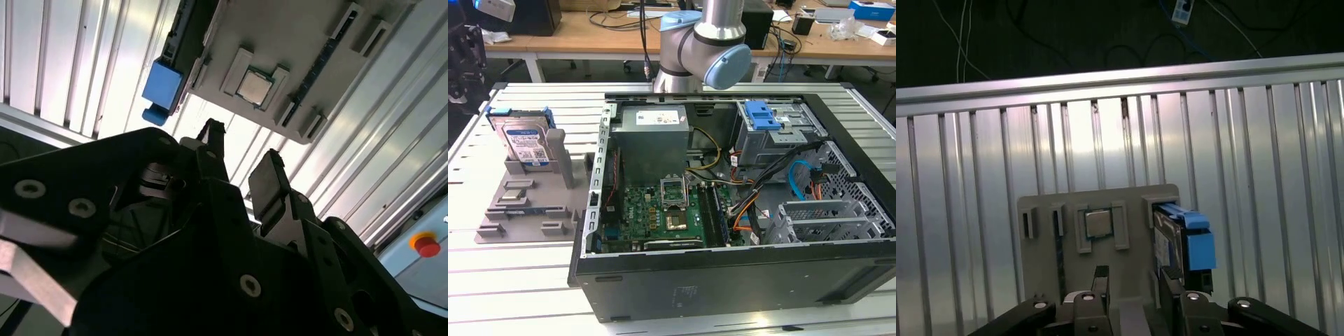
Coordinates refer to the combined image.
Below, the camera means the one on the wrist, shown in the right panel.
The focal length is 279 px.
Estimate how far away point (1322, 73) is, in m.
0.380
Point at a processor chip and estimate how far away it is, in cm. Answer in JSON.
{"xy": [1099, 224], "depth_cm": 34.7}
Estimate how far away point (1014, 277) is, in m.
0.359
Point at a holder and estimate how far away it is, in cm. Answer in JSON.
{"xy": [1134, 199], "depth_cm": 35.8}
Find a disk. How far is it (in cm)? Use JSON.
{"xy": [1170, 241], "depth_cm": 24.2}
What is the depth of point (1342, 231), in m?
0.378
